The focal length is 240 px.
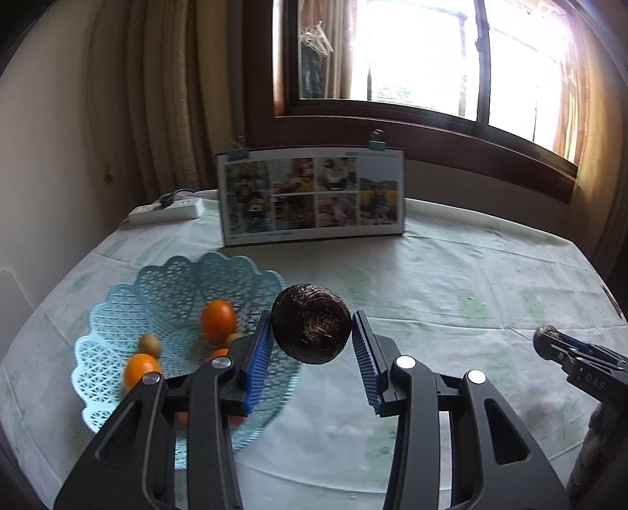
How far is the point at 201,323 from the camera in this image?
0.673ft

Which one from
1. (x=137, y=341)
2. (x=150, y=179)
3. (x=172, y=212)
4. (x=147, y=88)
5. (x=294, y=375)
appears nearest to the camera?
(x=294, y=375)

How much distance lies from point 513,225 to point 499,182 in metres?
0.313

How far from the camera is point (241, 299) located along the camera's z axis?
0.236 metres

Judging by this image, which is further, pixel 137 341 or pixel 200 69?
pixel 200 69

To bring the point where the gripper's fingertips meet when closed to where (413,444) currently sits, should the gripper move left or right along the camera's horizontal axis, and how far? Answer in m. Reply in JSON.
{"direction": "right", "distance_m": 0.026}

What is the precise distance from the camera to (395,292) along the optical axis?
276 mm

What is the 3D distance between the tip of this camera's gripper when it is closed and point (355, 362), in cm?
10.2

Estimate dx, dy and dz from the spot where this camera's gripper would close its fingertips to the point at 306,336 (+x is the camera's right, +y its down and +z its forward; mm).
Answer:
(-2, 0, -28)

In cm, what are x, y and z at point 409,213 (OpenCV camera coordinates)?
(19.0, -8.5, 43.9)

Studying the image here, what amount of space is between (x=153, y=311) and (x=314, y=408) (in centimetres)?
19.4

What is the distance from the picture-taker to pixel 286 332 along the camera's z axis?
0.338 ft

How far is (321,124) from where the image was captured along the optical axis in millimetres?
672

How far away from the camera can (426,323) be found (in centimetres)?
23.5

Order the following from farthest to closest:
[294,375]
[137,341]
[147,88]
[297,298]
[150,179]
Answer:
[150,179]
[147,88]
[137,341]
[294,375]
[297,298]

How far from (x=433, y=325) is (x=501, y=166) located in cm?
70.9

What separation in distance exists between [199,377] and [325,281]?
23.5 cm

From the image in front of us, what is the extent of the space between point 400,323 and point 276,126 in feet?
2.344

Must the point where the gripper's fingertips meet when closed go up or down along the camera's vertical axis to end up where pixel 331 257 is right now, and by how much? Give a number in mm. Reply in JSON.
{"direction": "up", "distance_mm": 35}

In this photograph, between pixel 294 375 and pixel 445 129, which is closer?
pixel 294 375

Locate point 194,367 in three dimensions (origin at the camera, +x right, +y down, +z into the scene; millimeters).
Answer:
(-108, 102, 186)

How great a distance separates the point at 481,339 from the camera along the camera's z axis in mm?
208

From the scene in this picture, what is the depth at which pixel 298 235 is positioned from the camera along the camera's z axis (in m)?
0.367

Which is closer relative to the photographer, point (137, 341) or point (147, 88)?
point (137, 341)

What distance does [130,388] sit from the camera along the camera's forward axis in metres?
0.132

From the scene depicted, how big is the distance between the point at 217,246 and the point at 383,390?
1.139ft

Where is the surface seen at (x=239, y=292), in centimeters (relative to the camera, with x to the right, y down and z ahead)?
(-7.5, 3.6, 23.9)
